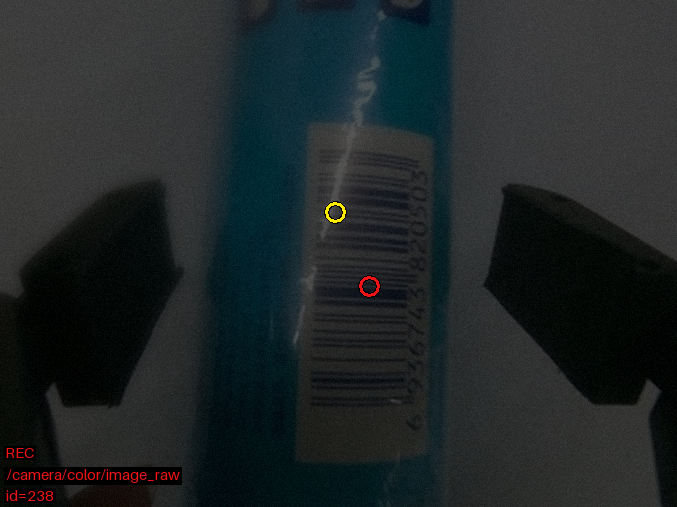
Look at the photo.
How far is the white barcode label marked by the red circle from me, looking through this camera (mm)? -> 80 mm
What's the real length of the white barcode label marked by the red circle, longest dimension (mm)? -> 58 mm
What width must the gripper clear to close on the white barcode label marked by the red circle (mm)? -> 23 mm
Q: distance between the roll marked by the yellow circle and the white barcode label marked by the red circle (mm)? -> 14 mm
